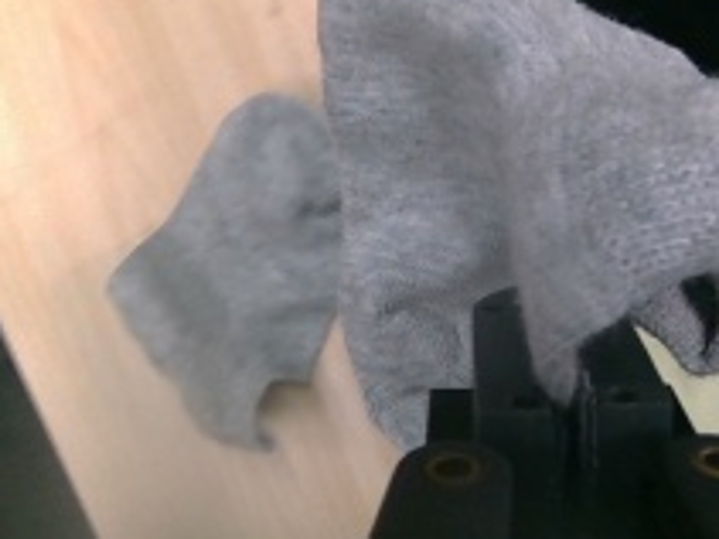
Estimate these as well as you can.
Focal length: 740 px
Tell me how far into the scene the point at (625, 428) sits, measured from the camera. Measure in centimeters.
Close to 7.4 cm.

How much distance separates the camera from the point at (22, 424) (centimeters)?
Roughly 42.0 cm.

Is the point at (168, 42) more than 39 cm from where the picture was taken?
no

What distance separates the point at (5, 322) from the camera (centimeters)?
Maybe 31.9 cm.

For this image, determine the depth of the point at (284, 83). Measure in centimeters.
It's roughly 29.8 cm from the lens.

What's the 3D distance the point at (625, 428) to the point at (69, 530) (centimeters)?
I'd say 40.5 cm.

